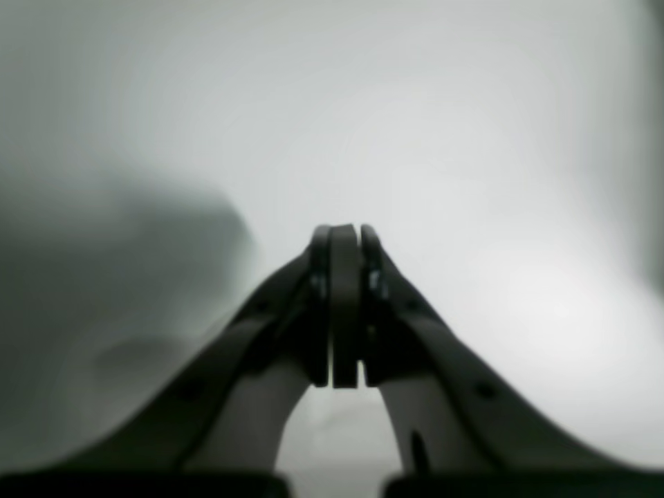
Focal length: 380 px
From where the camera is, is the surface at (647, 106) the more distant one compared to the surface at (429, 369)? yep
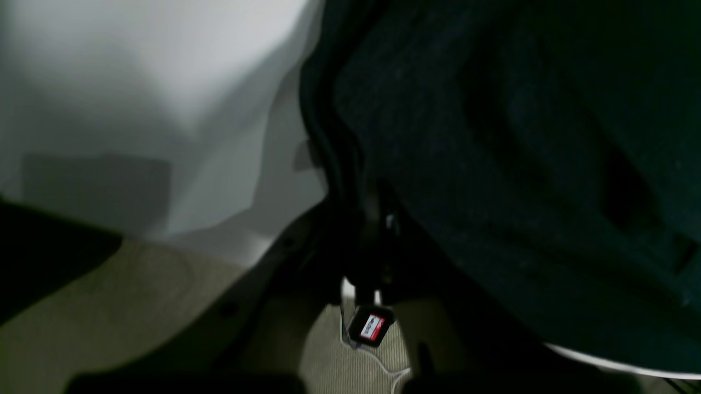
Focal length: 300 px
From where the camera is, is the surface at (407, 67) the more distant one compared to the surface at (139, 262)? nope
